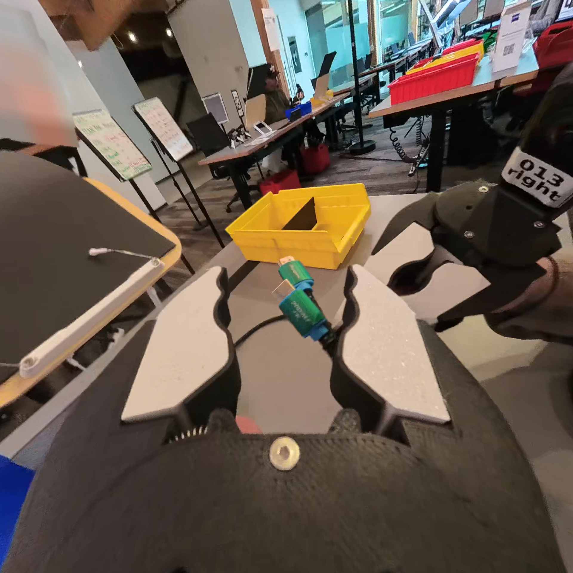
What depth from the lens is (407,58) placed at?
16.221 ft

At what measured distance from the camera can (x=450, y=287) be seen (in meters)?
0.150

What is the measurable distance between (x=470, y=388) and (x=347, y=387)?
0.033 metres

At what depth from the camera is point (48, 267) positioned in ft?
1.122

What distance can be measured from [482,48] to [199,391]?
8.235 ft

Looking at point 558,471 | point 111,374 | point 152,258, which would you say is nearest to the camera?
point 111,374

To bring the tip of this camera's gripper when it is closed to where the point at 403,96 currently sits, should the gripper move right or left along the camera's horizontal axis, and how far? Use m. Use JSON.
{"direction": "right", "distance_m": 0.681}

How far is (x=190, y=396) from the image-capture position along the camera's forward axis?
63 millimetres

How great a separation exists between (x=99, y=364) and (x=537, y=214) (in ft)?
2.336

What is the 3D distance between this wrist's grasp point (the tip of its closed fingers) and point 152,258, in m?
0.332

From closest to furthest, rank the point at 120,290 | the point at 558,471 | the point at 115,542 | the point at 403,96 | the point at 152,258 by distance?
the point at 115,542
the point at 558,471
the point at 120,290
the point at 152,258
the point at 403,96

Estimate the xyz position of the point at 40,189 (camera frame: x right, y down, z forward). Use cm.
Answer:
(-40.9, -16.1, 40.0)

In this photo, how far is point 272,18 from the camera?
11.387 feet

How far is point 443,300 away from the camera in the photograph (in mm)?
148

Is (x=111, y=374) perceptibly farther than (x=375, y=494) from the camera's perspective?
Yes

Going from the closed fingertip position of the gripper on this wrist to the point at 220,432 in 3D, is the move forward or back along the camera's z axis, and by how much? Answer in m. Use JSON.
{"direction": "back", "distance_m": 0.087}

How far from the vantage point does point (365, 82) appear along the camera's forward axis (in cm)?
387.0

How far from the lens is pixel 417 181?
232.3 centimetres

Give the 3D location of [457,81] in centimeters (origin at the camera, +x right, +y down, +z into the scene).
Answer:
(89.4, -107.5, 125.8)

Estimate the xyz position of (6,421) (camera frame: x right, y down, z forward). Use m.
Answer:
(-1.788, 0.862, 1.535)

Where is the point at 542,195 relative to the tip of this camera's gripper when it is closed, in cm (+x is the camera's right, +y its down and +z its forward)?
(16.0, -4.7, 0.8)

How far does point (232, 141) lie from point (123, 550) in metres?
2.971

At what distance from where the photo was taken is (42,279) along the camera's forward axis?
0.332 m

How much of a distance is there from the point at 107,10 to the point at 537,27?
21.875 feet

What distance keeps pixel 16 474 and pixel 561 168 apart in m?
0.643

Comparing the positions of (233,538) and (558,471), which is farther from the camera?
(558,471)

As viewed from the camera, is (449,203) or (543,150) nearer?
(543,150)
